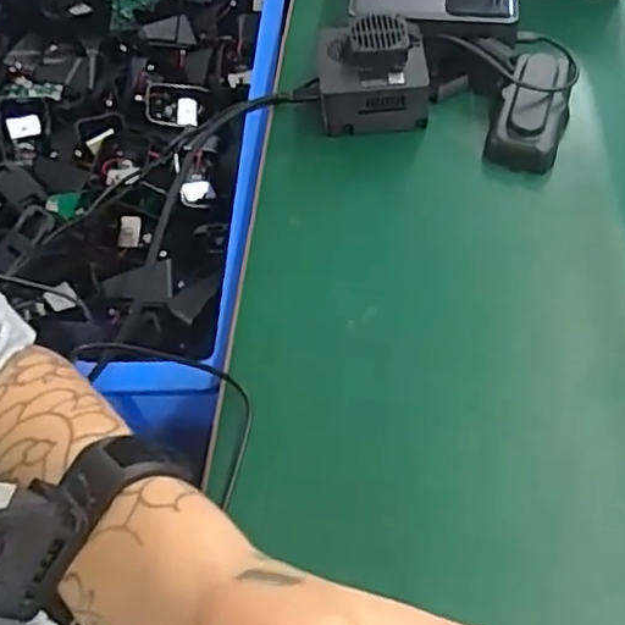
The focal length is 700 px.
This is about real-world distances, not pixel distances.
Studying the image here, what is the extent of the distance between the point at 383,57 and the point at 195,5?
16.31 inches

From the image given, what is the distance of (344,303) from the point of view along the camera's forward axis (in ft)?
1.45

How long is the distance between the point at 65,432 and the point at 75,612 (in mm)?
70

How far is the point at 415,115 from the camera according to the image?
48.8cm

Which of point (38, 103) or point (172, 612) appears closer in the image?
point (172, 612)

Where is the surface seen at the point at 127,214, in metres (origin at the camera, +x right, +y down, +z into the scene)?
(-0.160, -0.094, 0.645)

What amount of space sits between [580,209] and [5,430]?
35.5 centimetres

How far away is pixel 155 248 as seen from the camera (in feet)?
2.09

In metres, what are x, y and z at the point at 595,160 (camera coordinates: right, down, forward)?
(0.210, -0.114, 0.487)

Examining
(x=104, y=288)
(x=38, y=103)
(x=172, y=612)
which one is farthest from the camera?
(x=38, y=103)

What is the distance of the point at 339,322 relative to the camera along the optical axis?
0.44 meters

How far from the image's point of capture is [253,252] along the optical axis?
18.65 inches

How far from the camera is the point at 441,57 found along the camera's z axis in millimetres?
498

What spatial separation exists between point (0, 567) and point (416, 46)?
394mm

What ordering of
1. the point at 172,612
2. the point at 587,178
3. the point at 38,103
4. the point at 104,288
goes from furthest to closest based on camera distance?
1. the point at 38,103
2. the point at 104,288
3. the point at 587,178
4. the point at 172,612

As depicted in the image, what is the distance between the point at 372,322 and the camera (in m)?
0.44

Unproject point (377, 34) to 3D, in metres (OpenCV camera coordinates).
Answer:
(0.048, -0.203, 0.479)

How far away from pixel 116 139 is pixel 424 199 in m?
0.34

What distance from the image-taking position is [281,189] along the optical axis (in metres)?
0.50

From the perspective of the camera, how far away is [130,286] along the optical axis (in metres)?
0.62

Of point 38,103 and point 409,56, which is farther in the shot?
point 38,103

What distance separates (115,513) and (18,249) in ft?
1.30

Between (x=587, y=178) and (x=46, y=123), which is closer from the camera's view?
(x=587, y=178)
